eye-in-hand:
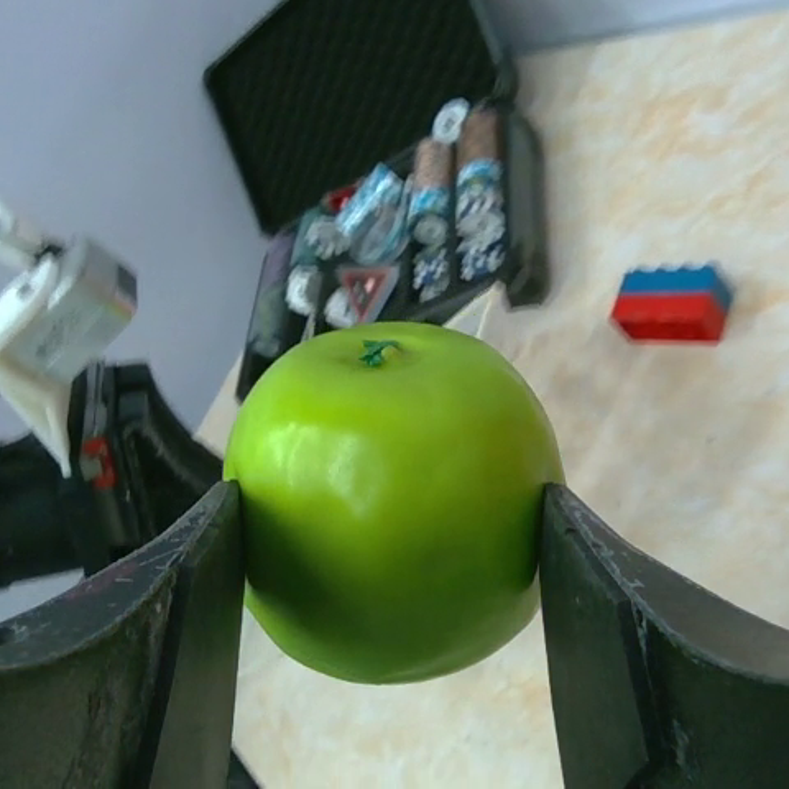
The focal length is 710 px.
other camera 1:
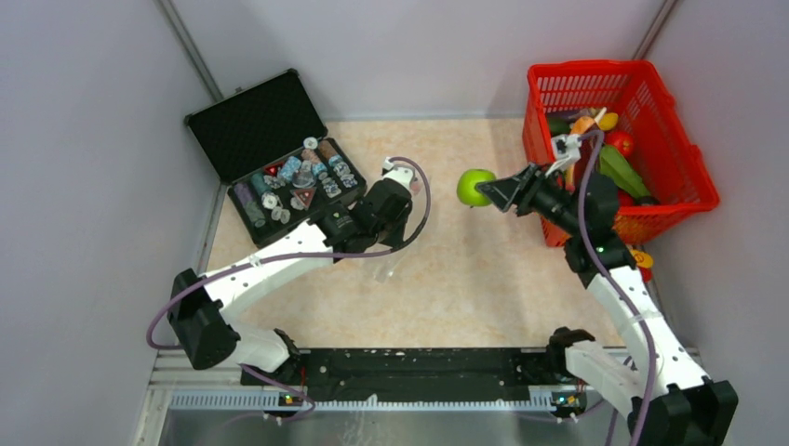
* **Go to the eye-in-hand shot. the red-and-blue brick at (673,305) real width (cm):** 4.6
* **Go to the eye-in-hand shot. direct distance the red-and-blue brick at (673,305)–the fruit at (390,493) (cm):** 36.6
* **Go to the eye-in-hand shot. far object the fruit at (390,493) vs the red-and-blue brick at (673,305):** red-and-blue brick
